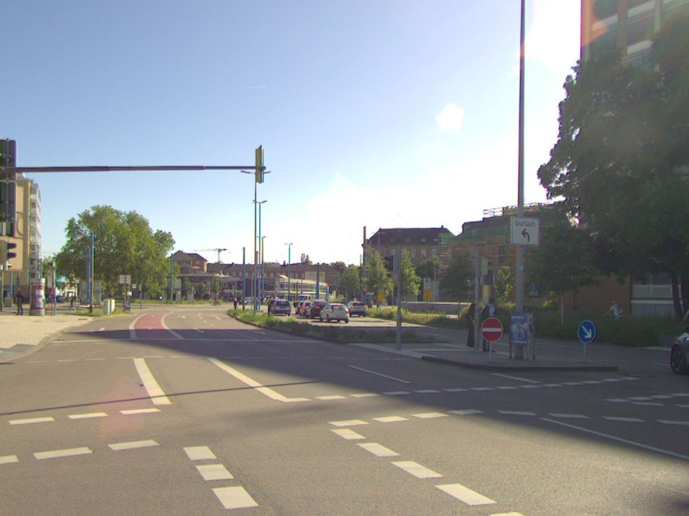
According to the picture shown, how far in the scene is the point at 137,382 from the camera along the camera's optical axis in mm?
9390

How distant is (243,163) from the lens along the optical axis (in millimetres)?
18768

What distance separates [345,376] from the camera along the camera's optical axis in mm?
11372

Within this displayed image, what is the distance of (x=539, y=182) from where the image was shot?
40.1 m

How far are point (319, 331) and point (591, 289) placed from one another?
35.7 meters

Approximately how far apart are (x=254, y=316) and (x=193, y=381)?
31.8 meters

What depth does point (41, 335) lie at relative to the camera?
65.3 ft

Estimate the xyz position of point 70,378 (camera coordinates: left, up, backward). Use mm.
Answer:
(4847, -2047, -9718)

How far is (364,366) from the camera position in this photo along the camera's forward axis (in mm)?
13364

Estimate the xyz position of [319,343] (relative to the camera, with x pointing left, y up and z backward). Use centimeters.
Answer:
(91, -284, -2022)

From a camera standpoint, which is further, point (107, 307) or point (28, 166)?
point (107, 307)

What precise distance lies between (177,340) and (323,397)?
11.0 metres

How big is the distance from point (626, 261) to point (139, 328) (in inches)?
1145

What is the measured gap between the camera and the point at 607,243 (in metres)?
36.9

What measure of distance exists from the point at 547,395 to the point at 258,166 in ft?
39.6

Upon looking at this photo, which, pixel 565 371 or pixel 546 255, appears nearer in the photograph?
pixel 565 371

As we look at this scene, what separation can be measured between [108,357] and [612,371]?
11751 millimetres

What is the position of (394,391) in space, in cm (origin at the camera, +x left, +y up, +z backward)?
(-81, -214, -984)

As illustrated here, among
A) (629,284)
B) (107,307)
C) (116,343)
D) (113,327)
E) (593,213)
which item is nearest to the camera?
(116,343)

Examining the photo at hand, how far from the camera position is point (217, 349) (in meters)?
16.0

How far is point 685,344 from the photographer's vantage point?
1575cm

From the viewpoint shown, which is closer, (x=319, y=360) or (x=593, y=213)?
(x=319, y=360)

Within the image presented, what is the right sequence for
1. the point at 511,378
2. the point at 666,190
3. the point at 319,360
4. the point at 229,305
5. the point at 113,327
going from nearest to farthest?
the point at 511,378 → the point at 319,360 → the point at 113,327 → the point at 666,190 → the point at 229,305
